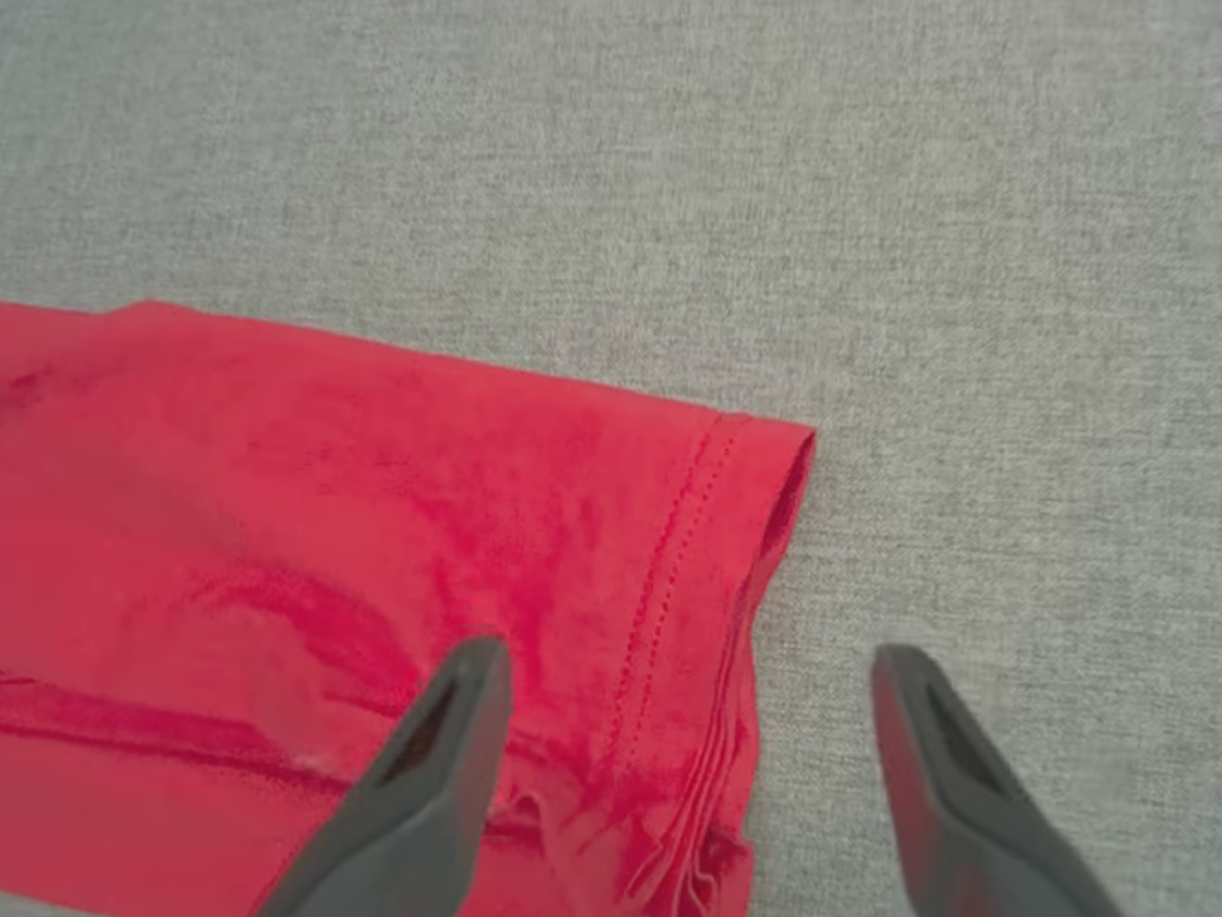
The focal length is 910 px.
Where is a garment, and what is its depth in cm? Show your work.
Position in the image: (251, 621)
Opposite edges: (51, 903), (167, 304)
Apparent size = √((167 - 51)² + (903 - 304)²) = 610 px
Actual size ≈ 14.4 cm
Depth = focal length · actual size / apparent size = 910 · 14.4 / 610 = 21.5 cm
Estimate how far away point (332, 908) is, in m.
0.071
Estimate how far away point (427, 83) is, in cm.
21.7
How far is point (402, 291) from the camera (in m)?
0.209
